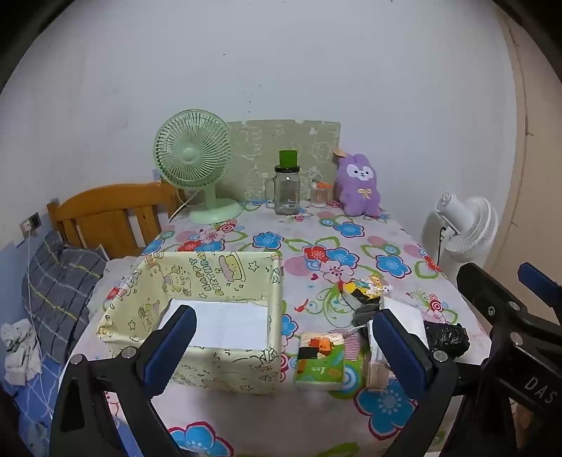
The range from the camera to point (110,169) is 64.7 cm.
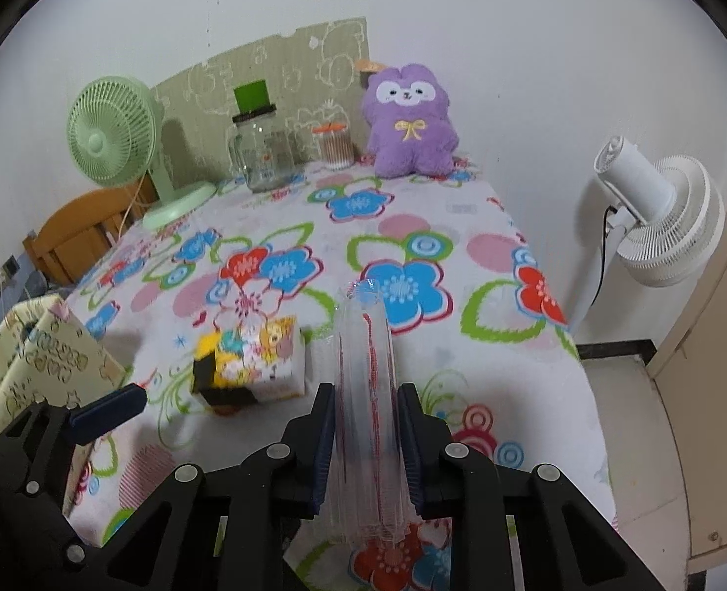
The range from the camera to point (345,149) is 47.5 cm.
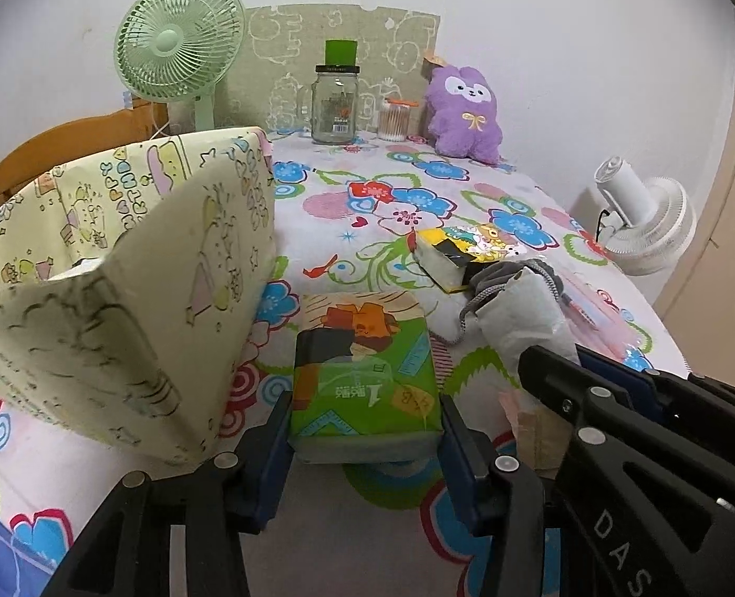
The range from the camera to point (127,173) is 16.2 cm.
